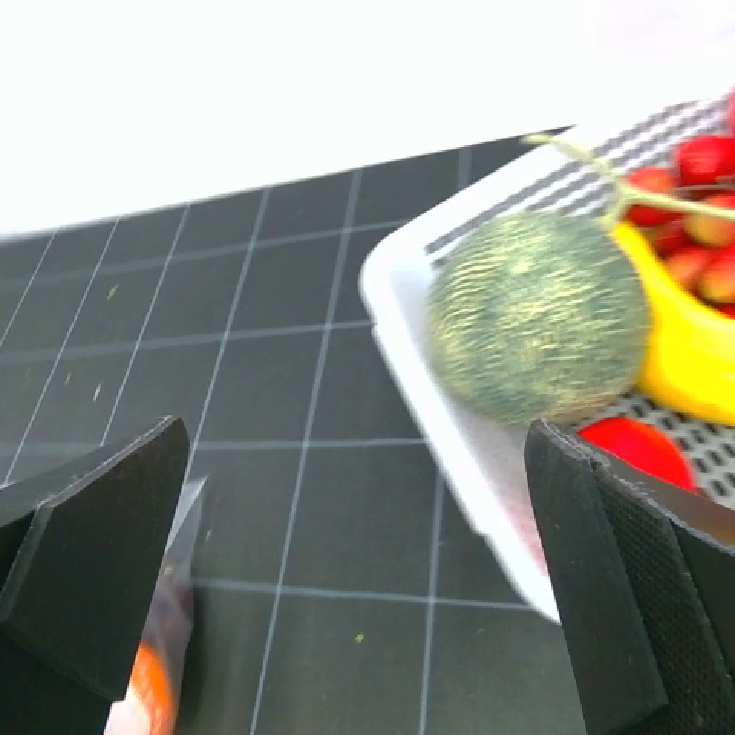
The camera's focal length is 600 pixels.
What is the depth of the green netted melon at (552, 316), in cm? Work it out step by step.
Real size ≈ 10.8 cm
Opposite edges: (429, 328), (647, 307)
Size in pixels = √((647 − 429)² + (328 − 307)²) = 219 px
Depth = focal length × real size ÷ size in pixels = 600 × 10.8 ÷ 219 = 29.6 cm
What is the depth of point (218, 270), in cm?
60.5
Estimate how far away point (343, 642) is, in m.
0.380
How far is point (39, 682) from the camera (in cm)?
8.5
